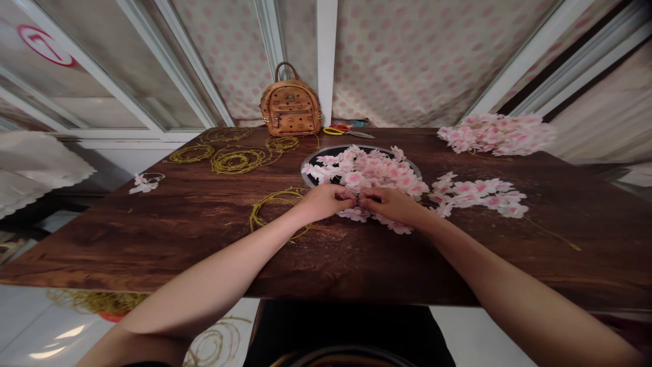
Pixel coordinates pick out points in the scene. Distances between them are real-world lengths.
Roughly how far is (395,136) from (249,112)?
2.124ft

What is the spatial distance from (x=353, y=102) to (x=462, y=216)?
66.8 cm

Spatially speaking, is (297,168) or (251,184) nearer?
(251,184)

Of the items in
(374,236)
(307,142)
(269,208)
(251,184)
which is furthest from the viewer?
(307,142)

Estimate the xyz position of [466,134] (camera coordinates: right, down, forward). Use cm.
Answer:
(44.0, -18.6, 47.3)

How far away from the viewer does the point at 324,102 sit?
1.927 feet

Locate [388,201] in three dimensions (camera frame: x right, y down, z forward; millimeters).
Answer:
(114, 44, 262)

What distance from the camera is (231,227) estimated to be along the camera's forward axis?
0.982 feet

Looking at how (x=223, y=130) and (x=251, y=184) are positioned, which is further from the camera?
(x=223, y=130)

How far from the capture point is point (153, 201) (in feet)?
1.180

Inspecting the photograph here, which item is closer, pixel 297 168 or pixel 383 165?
pixel 383 165

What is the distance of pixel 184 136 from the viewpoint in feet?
2.594

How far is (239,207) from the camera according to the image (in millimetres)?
337

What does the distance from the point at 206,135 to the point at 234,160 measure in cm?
27.2

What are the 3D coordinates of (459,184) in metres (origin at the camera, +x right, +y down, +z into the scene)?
(0.299, 0.010, 0.337)

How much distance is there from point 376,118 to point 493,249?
2.447ft

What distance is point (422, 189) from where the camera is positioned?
0.314m

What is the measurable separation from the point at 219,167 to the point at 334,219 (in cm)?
36.4

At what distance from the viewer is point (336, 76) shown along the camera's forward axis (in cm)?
61.4

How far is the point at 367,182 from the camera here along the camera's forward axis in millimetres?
349

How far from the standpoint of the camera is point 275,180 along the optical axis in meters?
0.404

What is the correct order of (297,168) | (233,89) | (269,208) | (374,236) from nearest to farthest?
(374,236) < (269,208) < (297,168) < (233,89)

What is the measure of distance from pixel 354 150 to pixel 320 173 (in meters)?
0.164
